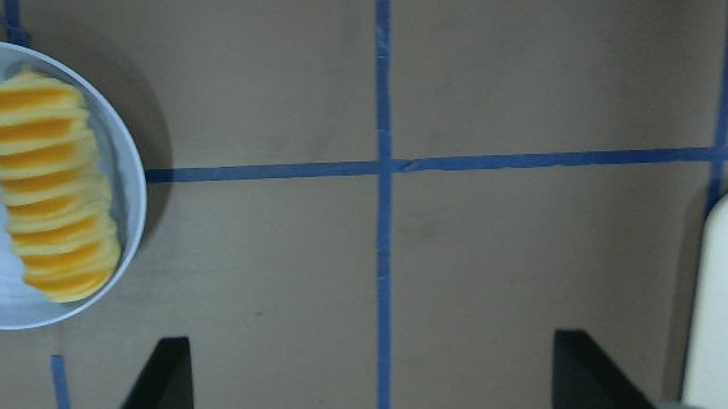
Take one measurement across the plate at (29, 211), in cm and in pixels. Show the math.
Real span ≈ 19.6 cm
Opposite edges: (29, 49), (29, 327)
Apparent span = 327 - 49 = 278 px
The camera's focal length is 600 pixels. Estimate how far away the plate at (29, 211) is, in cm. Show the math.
Depth = focal length × real span / apparent span = 600 × 19.6 / 278 = 42.3 cm
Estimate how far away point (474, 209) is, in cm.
43.0
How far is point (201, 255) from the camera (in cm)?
43.4
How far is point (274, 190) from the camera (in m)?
0.42
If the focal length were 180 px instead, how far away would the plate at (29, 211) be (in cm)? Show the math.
Depth = focal length × real span / apparent span = 180 × 19.6 / 278 = 12.7 cm
